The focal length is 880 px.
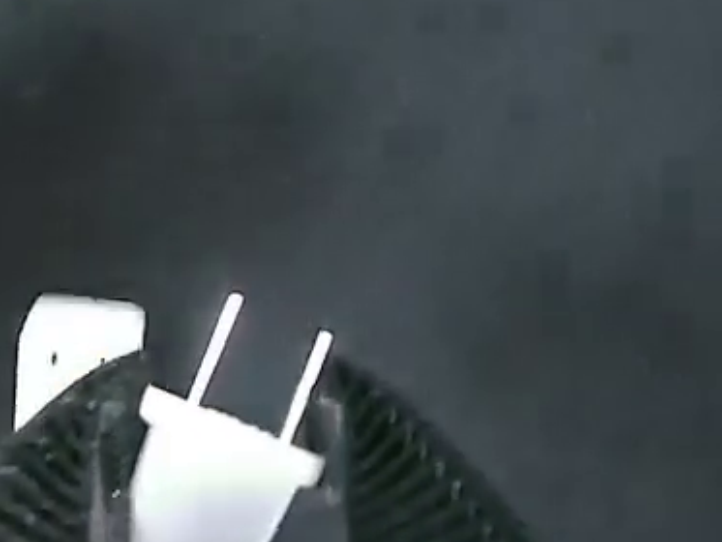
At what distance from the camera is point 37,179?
0.219 metres

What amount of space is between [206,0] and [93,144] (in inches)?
1.79

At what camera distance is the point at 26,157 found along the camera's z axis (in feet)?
0.710

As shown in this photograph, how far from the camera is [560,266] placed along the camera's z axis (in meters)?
0.242

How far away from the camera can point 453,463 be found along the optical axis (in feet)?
0.359

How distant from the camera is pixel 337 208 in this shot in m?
0.233

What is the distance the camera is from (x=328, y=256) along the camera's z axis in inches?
9.34

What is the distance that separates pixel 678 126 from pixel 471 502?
6.28 inches

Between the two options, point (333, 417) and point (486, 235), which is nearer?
point (333, 417)

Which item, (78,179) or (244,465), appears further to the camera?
(78,179)

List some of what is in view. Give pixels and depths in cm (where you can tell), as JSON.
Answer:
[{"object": "white outlet socket", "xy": [80, 345]}, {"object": "white two-prong plug", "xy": [204, 484], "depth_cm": 11.3}]

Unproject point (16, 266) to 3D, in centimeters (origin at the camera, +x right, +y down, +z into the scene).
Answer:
(-9.1, -0.1, 22.5)

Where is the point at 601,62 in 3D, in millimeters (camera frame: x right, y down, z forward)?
(59, -52, 225)

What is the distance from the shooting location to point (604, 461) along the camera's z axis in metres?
0.266

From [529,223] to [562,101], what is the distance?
0.033 meters

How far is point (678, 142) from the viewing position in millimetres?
234

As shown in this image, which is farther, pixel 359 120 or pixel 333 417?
pixel 359 120

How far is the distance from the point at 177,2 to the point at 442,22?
65 mm
